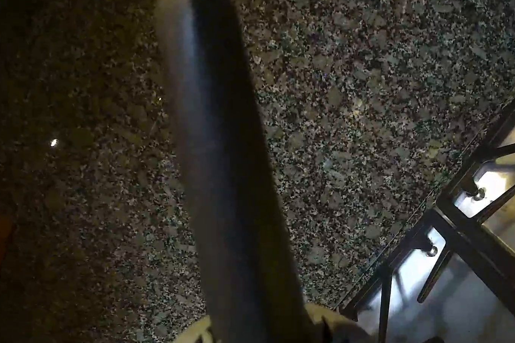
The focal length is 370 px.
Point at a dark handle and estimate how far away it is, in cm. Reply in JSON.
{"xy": [263, 329], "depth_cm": 8.4}
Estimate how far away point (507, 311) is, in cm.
27.3
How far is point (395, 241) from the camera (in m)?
0.510
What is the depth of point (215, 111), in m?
0.078
